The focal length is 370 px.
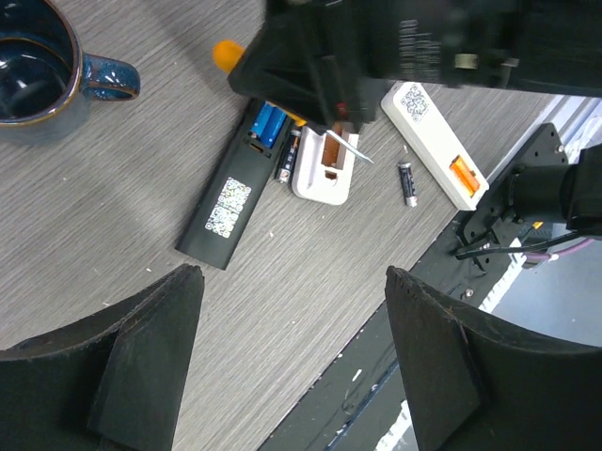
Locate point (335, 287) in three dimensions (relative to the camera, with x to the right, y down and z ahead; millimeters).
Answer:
(30, 53, 328)

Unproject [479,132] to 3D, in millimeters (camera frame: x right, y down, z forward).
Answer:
(193, -103, 399)

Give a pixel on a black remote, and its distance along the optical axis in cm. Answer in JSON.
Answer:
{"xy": [228, 201], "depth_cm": 26.3}

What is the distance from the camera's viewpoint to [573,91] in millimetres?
133

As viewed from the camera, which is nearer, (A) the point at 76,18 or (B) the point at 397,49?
(B) the point at 397,49

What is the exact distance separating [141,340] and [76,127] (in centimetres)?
17.3

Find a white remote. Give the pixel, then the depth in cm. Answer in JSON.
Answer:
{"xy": [322, 169], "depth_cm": 29.0}

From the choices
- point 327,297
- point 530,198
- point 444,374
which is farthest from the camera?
point 530,198

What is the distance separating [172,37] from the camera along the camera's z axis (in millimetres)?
252

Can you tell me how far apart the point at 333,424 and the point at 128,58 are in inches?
13.34

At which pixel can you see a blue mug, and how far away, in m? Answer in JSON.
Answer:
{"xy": [38, 66], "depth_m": 0.212}

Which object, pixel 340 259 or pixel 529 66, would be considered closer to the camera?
pixel 529 66

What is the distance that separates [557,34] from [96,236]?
0.848 ft

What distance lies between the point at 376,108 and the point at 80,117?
15.6cm

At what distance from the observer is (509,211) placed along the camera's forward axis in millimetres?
415

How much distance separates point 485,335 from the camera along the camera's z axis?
0.075 meters

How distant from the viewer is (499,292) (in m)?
0.433

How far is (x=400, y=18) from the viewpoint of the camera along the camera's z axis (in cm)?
13.7

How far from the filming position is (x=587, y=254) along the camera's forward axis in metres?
0.524

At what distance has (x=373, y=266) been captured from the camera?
346mm

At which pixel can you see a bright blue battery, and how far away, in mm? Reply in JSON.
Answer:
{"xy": [271, 124], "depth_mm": 276}
